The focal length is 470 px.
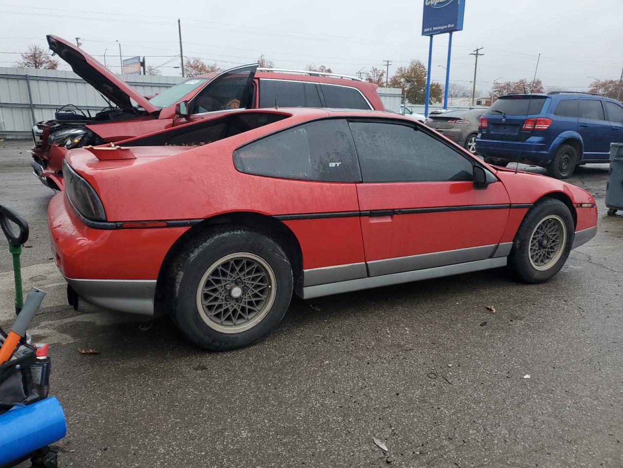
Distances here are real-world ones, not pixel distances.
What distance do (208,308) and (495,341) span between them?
1.95 meters

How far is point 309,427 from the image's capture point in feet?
7.68

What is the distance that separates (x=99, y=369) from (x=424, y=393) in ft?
6.16

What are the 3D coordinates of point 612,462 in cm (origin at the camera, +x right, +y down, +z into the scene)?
(137, 104, 215)

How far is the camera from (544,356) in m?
3.08

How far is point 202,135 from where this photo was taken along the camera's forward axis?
4.17m

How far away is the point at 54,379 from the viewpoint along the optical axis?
2.67 metres

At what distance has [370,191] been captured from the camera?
3.38 meters

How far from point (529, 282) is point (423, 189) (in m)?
1.60

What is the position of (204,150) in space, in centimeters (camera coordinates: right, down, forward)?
(-66, -51, 293)

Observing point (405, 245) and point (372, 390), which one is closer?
point (372, 390)

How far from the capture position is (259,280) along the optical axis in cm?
308

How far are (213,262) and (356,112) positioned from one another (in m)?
1.62

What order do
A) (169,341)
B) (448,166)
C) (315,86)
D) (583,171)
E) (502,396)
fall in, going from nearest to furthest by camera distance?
(502,396), (169,341), (448,166), (315,86), (583,171)

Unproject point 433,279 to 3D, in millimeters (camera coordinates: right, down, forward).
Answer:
(1155, 431, 4488)

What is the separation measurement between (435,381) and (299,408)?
835mm

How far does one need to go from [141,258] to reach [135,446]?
100cm

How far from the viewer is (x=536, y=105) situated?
1002cm

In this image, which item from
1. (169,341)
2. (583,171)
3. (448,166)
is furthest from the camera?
(583,171)

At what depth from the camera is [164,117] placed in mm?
6422

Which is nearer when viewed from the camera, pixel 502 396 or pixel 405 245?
pixel 502 396

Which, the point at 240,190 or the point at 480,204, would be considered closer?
the point at 240,190

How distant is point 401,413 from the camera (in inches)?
97.0
